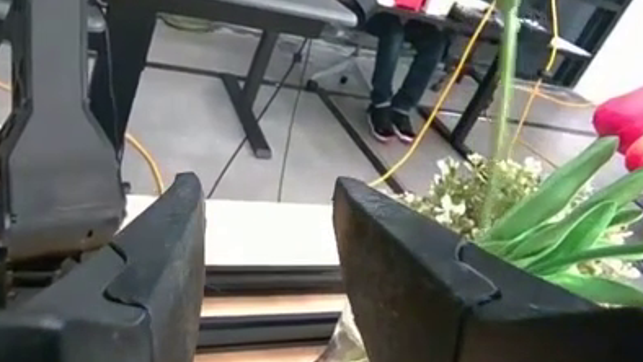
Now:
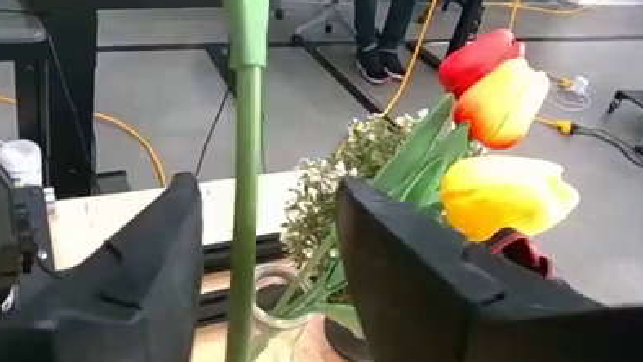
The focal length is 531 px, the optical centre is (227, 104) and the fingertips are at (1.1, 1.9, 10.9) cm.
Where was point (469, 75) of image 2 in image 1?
[639, 121]
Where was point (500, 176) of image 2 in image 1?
out of view
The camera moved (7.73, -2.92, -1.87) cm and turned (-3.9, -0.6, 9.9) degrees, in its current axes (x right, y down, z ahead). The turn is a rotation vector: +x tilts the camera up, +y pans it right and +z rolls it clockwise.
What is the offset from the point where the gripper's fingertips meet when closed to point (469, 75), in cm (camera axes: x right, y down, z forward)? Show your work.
In image 1: (639, 121)
Lens distortion: small
Corrected for the turn = (639, 121) rotated by (3.9, 0.6, -9.9) degrees = (644, 12)
Parallax in x = 644 - 469 = 175 px
Pixels from centre = 644 - 227 = 417 px
Depth = (focal length · move right - pixels from centre · move ahead) / parallax = (531 · 7.73 - 417 · (-1.87)) / 175 = (4104.63 - (-779.79)) / 175 = 4884.42 / 175 = 27.9 cm
Right of the camera = (x - centre x) · depth / focal length = (469 - 227) · 27.9 / 531 = 12.7 cm
Down from the camera = (y - centre y) · depth / focal length = (75 - 104) · 27.9 / 531 = -1.5 cm
From the fingertips = (right, down, depth) - fingertips = (12.7, -1.5, 27.9) - (1.1, 1.9, 10.9) = (11.6, -3.4, 17.0) cm
Between the fingers? no
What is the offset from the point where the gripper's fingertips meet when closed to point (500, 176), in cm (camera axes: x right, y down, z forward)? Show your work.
In image 1: out of view, so can't triangulate
Estimated depth ≈ 20.2 cm
Right of the camera = (x - centre x) · depth / focal length = (500 - 227) · 20.2 / 531 = 10.4 cm
Down from the camera = (y - centre y) · depth / focal length = (176 - 104) · 20.2 / 531 = 2.7 cm
From the fingertips = (right, down, depth) - fingertips = (10.4, 2.7, 20.2) - (1.1, 1.9, 10.9) = (9.3, 0.8, 9.3) cm
Between the fingers? no
